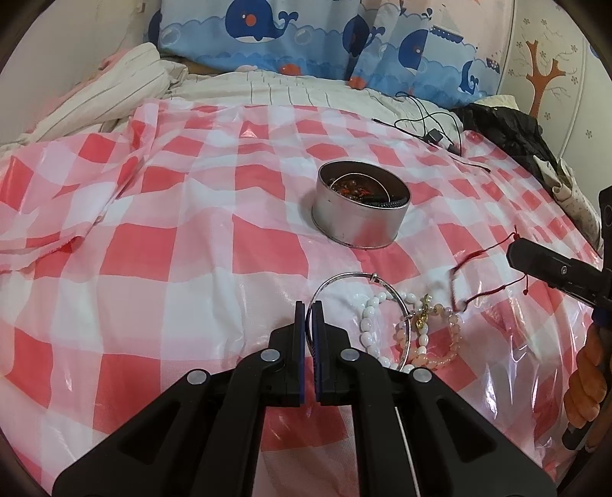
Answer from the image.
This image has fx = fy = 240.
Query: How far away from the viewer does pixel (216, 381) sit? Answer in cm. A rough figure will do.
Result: ~7 cm.
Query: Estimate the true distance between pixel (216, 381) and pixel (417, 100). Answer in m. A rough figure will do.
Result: ~1.07 m.
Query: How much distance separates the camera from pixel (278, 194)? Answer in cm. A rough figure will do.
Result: ~24 cm.
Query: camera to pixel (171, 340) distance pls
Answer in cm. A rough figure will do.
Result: ~12 cm.
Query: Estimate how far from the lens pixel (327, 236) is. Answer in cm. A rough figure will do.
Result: ~22 cm.
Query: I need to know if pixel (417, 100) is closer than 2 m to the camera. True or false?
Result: True.
